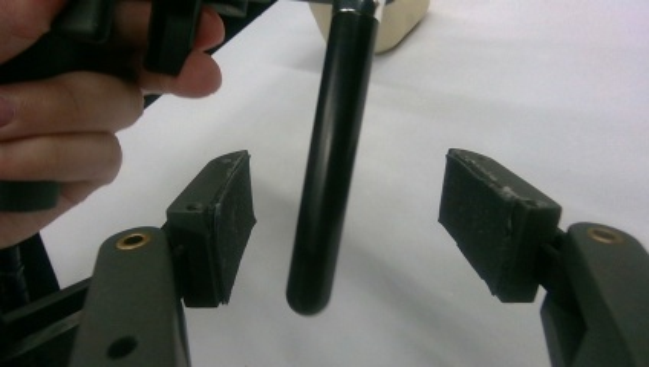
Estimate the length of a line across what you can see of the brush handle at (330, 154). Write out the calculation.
True span ≈ 1.1 cm
Edge pixels: (309, 151), (355, 159)
Apparent span = √((355 − 309)² + (159 − 151)²) = 47 px
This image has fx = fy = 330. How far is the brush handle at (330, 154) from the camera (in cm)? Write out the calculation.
Depth = focal length × true span / apparent span = 330 × 1.1 / 47 = 7.7 cm
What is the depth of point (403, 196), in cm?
18.6
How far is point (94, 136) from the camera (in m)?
0.11
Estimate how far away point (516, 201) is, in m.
0.07
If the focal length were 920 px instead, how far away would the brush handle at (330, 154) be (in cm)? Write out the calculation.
Depth = focal length × true span / apparent span = 920 × 1.1 / 47 = 21.5 cm
